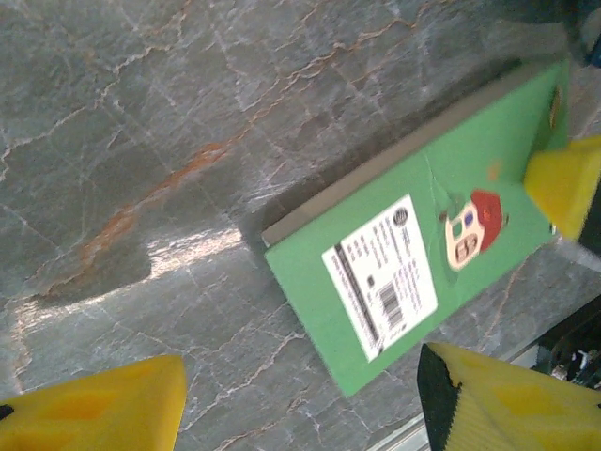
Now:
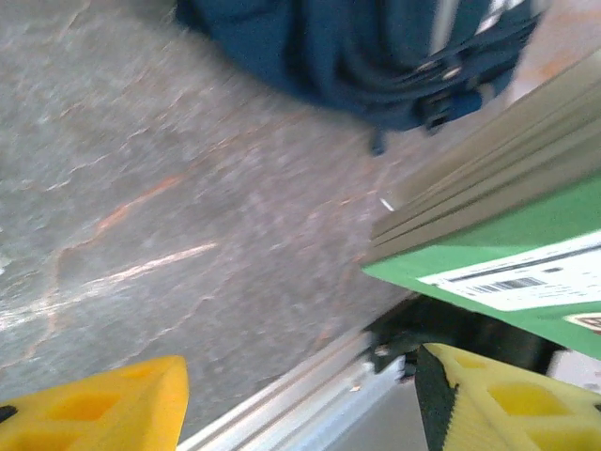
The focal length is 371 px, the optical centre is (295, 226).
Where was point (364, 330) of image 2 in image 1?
[530, 344]
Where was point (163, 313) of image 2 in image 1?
[224, 368]
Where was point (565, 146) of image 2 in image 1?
moved
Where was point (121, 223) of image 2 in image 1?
[127, 241]
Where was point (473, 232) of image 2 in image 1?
moved
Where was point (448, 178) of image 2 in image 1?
moved
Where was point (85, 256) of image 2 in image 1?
[71, 305]
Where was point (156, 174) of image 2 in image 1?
[181, 143]
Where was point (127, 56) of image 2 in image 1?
out of view
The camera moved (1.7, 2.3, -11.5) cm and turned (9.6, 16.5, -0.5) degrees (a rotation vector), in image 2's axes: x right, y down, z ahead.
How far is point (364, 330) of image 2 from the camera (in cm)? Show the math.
Same point in image 1: (530, 344)
Lens distortion: small
Corrected for the turn = (530, 344) rotated by (-9.6, -16.5, 0.5) degrees = (409, 398)
Shift in y = 398 - 330 = 68 px
Pixels from centre = 398 - 226 = 172 px
Depth = (focal length * move down - pixels from centre * move ahead) / shift = (371 * 2.3 - 172 * (-11.5)) / 68 = (853.3 - (-1978)) / 68 = 2831.3 / 68 = 41.6 cm
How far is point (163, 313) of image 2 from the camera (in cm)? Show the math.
Same point in image 1: (224, 368)
Lens distortion: small
Corrected for the turn = (224, 368) rotated by (-9.6, -16.5, 0.5) degrees = (88, 466)
Shift in y = 466 - 313 = 153 px
Pixels from centre = 466 - 226 = 240 px
Depth = (focal length * move down - pixels from centre * move ahead) / shift = (371 * 2.3 - 240 * (-11.5)) / 153 = (853.3 - (-2760)) / 153 = 3613.3 / 153 = 23.6 cm
